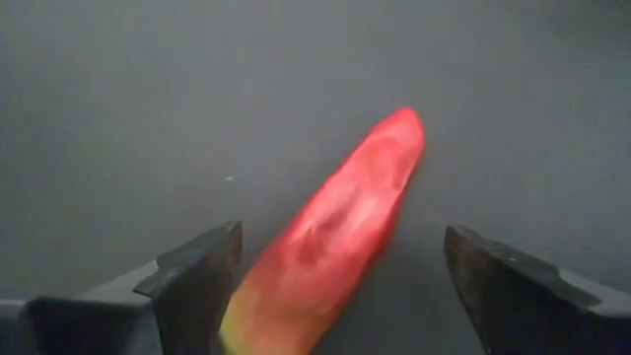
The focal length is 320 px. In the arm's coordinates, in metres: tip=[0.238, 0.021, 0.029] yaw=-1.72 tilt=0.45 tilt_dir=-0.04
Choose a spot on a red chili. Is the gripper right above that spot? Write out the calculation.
Red chili: pixel (339, 232)
Where the gripper would land: (347, 231)
Error right in the image ~ -0.003 m
Error up in the image ~ 0.000 m
Image right, in the arm's axes = (cos(yaw), sin(yaw)) = (cos(-1.72), sin(-1.72)) = (-0.149, -0.989)
Image up, in the arm's axes = (-sin(yaw), cos(yaw)) = (0.989, -0.149)
Move = error right * image right + error up * image up = -0.003 * (-0.149, -0.989) + 0.000 * (0.989, -0.149) = (0.000, 0.003) m
New position = tip + move = (0.238, 0.021) + (0.000, 0.003) = (0.238, 0.024) m
Distance to move = sqrt(0.000**2 + 0.003**2) = 0.003 m
Lined up (within 0.02 m)? 0.003 < 0.02, so yes
